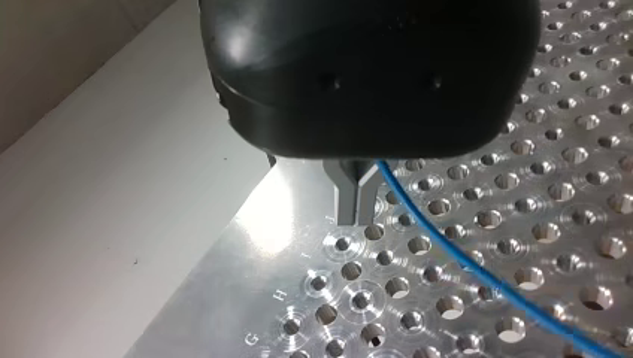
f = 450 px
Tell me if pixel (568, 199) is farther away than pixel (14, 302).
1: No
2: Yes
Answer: 1
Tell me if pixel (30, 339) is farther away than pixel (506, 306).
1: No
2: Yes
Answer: 2
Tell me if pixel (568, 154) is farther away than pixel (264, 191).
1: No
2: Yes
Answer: 1
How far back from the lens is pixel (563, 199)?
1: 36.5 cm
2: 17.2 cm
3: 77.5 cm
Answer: 2
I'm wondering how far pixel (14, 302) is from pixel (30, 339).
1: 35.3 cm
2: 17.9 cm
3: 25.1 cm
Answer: 2
